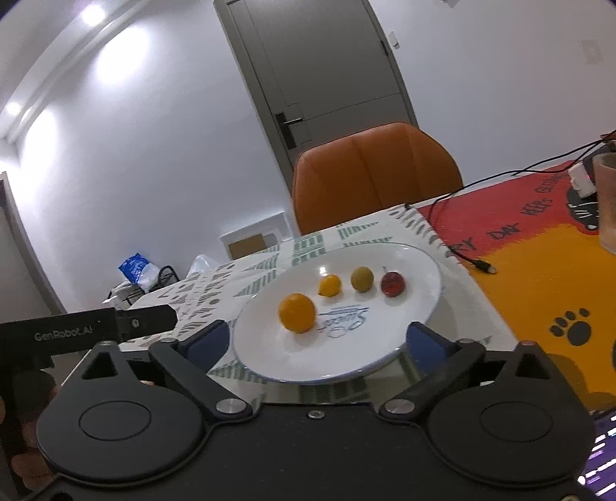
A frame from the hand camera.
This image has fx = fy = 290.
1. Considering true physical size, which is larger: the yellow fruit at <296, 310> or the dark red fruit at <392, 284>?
the yellow fruit
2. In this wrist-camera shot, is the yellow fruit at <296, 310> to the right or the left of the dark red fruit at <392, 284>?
left
